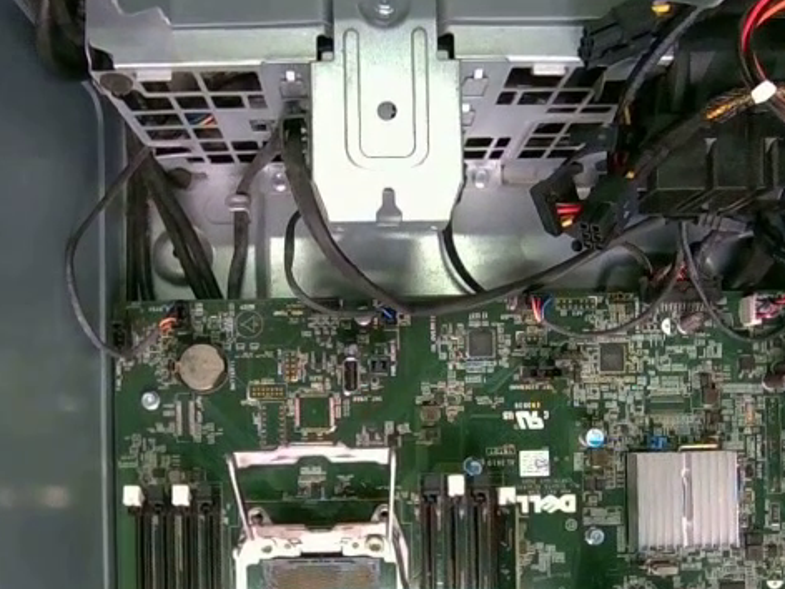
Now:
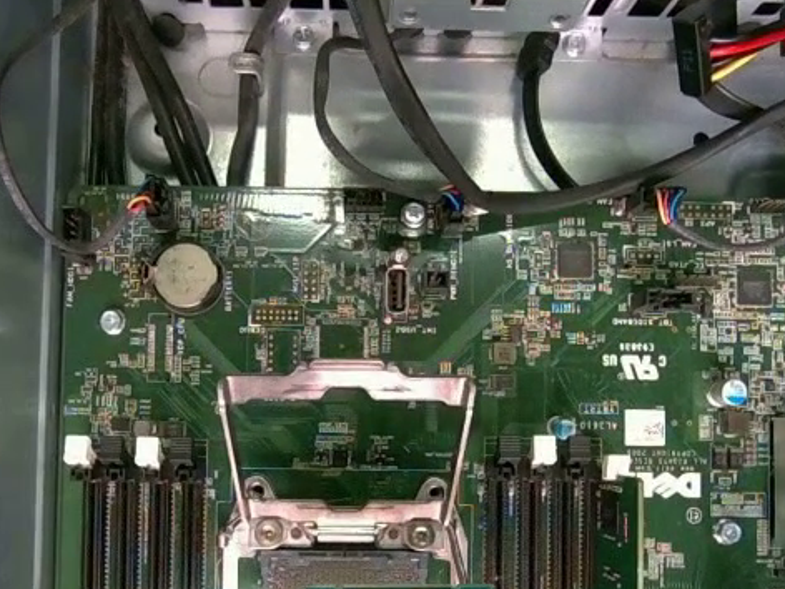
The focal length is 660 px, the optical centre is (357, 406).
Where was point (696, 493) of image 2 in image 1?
[572, 508]
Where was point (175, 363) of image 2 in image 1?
[196, 428]
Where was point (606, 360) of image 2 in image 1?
[505, 415]
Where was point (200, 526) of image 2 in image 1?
[218, 543]
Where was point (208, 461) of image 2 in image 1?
[222, 497]
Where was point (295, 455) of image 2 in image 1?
[284, 490]
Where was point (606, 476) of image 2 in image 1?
[500, 502]
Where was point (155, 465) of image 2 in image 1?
[186, 503]
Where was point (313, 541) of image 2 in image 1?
[298, 552]
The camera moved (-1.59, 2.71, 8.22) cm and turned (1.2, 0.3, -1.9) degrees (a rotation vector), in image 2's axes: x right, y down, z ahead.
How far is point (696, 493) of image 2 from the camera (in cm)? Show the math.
In image 1: (572, 508)
Lens distortion: small
Without the rotation = (572, 508) rotated by (-1.2, -0.3, 1.9) degrees = (565, 529)
Shift in x = 565 − 696 = -131 px
Pixels from centre = 565 − 357 = 208 px
Depth = (focal length × move right − pixels from centre × move ahead) ÷ shift = (660 × (-1.59) − 208 × 8.22) ÷ (-131) = (-1049.4 − 1709.76) ÷ (-131) = -2759.16 ÷ (-131) = 21.1 cm
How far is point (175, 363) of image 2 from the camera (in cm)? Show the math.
In image 1: (196, 428)
Lens distortion: small
Without the rotation = (196, 428) rotated by (-1.2, -0.3, 1.9) degrees = (191, 436)
Shift in y = 436 − 363 = 73 px
Pixels from centre = 436 − 406 = 30 px
Depth = (focal length × move down − pixels from centre × move ahead) ÷ shift = (660 × 2.71 − 30 × 8.22) ÷ 73 = (1788.6 − 246.6) ÷ 73 = 1542 ÷ 73 = 21.1 cm
